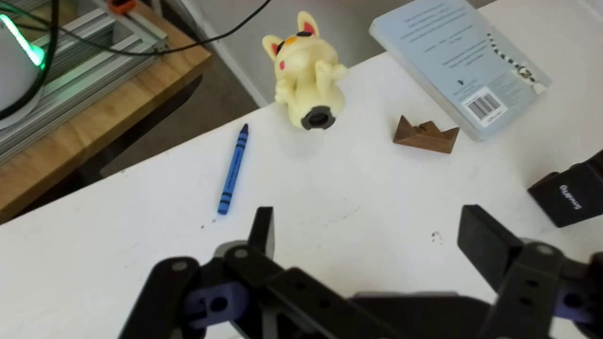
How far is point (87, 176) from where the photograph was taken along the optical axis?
1.785 ft

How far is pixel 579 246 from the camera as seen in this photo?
1.179ft

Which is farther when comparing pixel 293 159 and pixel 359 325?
pixel 293 159

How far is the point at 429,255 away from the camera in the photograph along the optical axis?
0.975 ft

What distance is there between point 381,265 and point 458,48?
294 mm

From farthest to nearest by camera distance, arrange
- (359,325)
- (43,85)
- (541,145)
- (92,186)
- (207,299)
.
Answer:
(43,85) > (541,145) > (92,186) > (207,299) > (359,325)

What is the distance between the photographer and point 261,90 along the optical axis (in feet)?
5.18

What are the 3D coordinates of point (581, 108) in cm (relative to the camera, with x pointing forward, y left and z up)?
(45.8, -36.7, 8.5)

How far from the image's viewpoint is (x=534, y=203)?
36.3 centimetres

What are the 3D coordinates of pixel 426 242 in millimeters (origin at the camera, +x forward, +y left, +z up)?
(301, -106, -61)

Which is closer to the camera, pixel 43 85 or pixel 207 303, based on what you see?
pixel 207 303

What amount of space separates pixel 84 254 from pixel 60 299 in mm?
30

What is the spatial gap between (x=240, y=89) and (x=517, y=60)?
1294 mm

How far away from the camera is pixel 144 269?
0.24m

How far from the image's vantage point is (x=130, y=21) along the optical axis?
1.799 feet

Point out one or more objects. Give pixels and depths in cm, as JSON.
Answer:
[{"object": "yellow toy animal", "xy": [308, 78], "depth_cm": 28.5}, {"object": "bench", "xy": [339, 183], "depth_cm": 30.1}]

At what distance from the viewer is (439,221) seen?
315 millimetres

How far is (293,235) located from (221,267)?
0.525 feet
